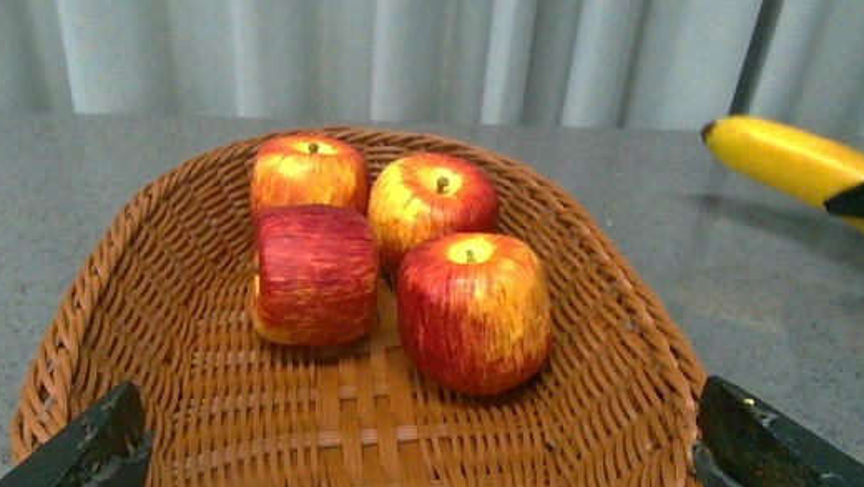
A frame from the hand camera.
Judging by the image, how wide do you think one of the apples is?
6.3 centimetres
